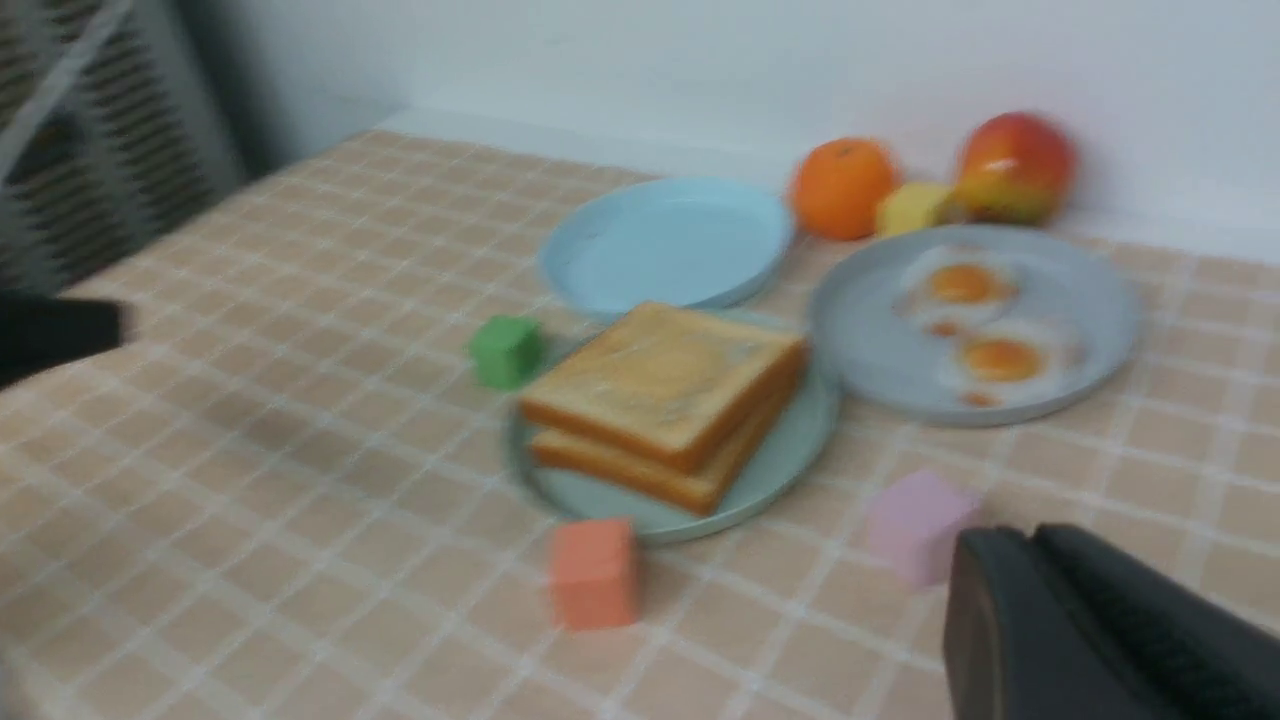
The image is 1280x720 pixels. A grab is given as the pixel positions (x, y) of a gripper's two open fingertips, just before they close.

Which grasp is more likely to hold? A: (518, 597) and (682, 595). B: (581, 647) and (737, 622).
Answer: A

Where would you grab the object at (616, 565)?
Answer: [[541, 591], [659, 582]]

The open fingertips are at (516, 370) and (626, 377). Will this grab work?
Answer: No

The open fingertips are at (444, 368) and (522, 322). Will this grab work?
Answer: No

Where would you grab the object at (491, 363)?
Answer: [[460, 361], [564, 368]]

